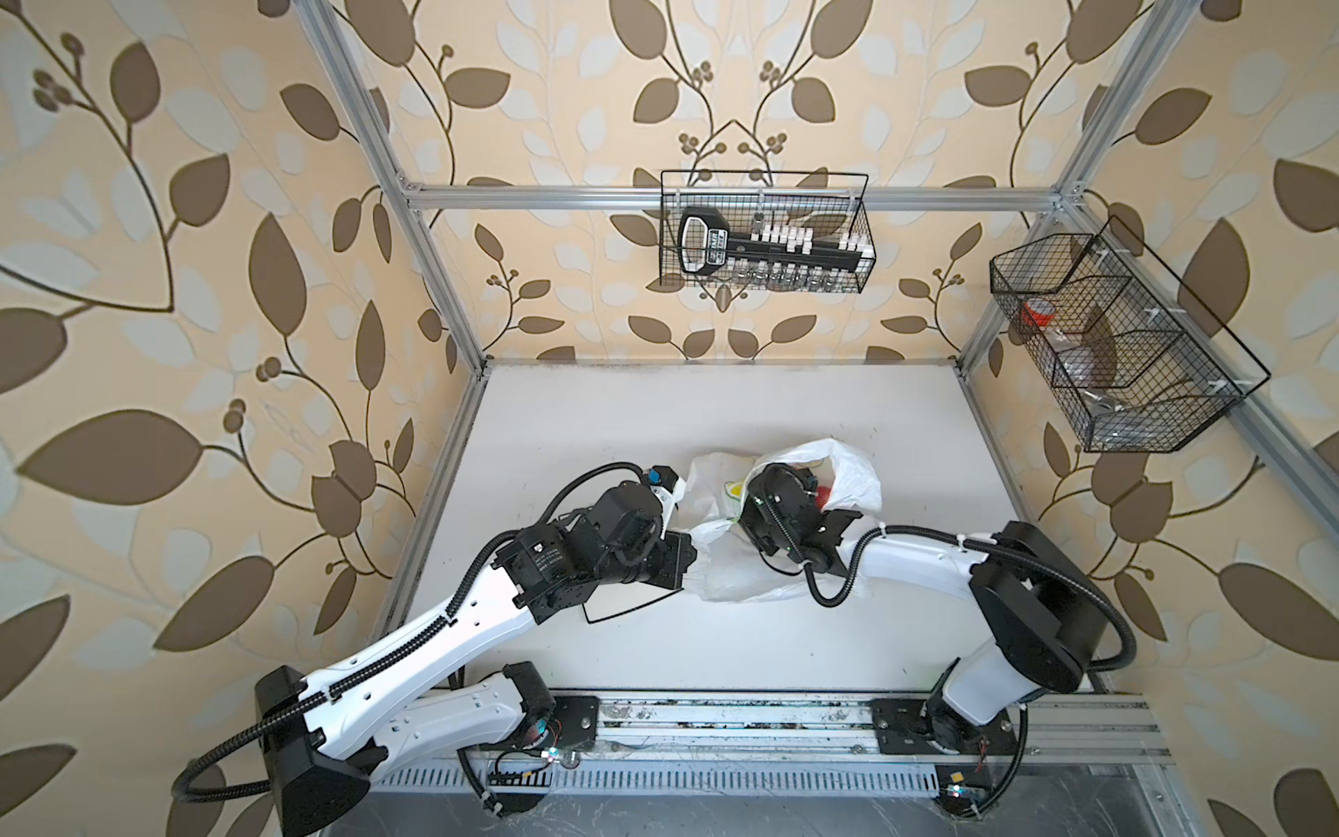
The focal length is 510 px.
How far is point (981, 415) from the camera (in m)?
1.19
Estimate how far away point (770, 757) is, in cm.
72.9
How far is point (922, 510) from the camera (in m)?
0.98
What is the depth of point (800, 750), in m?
0.74
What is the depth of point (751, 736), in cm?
74.5
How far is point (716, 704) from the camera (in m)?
0.78
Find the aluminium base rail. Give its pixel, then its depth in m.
(643, 744), 0.737 m
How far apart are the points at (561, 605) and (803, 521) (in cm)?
34.2
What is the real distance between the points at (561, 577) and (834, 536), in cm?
34.1
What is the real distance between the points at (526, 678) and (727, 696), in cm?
30.1
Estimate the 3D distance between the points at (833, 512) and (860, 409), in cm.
54.6
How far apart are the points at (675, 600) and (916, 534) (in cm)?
45.0
